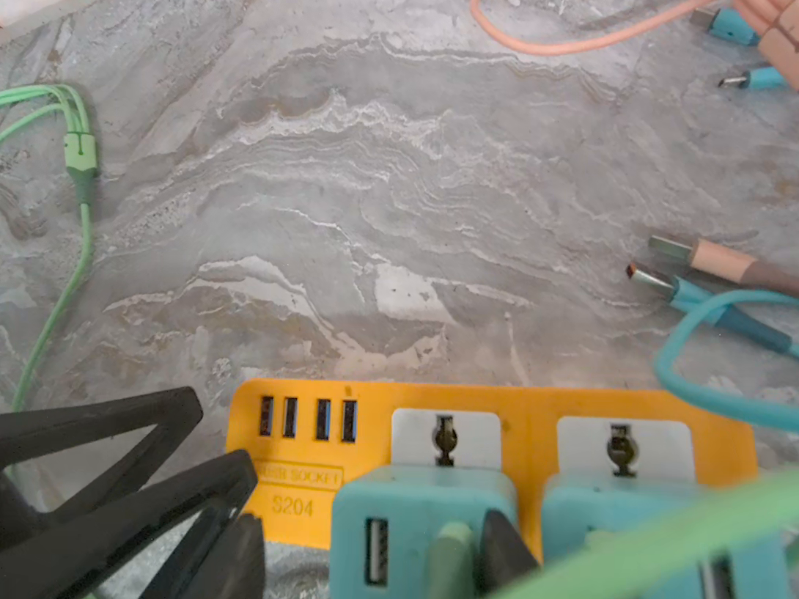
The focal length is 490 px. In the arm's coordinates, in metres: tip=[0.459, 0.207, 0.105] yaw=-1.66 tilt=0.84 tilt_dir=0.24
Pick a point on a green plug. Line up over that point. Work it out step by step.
Green plug: at (449, 550)
Spot straight below the gripper: (387, 535)
Offset right in the image ≈ 0.014 m
Offset up in the image ≈ -0.001 m
Image right, in the arm's axes = (cos(yaw), sin(yaw)) = (cos(-1.66), sin(-1.66)) = (-0.089, -0.996)
Image up, in the arm's axes = (-sin(yaw), cos(yaw)) = (0.996, -0.089)
Move = offset right * image right + offset up * image up = 0.014 * (-0.089, -0.996) + (-0.001) * (0.996, -0.089) = (-0.002, -0.014) m
Goal = tip + move = (0.459, 0.207) + (-0.002, -0.014) = (0.457, 0.193) m
Distance to move = sqrt((-0.002)^2 + (-0.014)^2) = 0.014 m
Lined up already (within 0.02 m)? 0.014 < 0.02, so yes
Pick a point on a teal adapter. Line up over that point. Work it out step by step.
Teal adapter: at (424, 504)
Spot straight below the gripper: (387, 535)
Offset right in the image ≈ 0.008 m
Offset up in the image ≈ 0.006 m
Image right, in the arm's axes = (cos(yaw), sin(yaw)) = (cos(-1.66), sin(-1.66)) = (-0.089, -0.996)
Image up, in the arm's axes = (-sin(yaw), cos(yaw)) = (0.996, -0.089)
Move = offset right * image right + offset up * image up = 0.008 * (-0.089, -0.996) + 0.006 * (0.996, -0.089) = (0.005, -0.009) m
Goal = tip + move = (0.459, 0.207) + (0.005, -0.009) = (0.464, 0.198) m
Distance to move = sqrt(0.005^2 + (-0.009)^2) = 0.010 m
Lined up already (within 0.02 m)? 0.010 < 0.02, so yes
